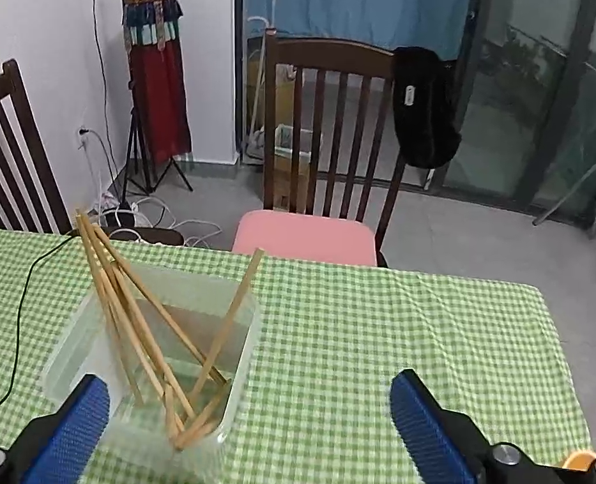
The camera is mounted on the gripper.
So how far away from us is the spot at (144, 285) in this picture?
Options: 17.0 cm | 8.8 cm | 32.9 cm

32.9 cm

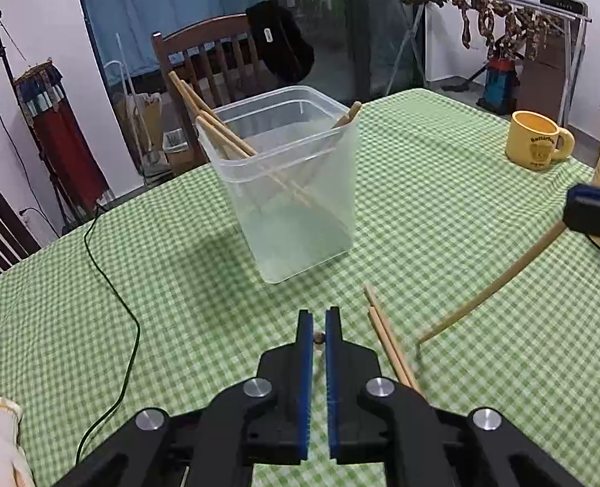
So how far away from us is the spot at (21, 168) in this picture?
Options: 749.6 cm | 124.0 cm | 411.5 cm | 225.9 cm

124.0 cm

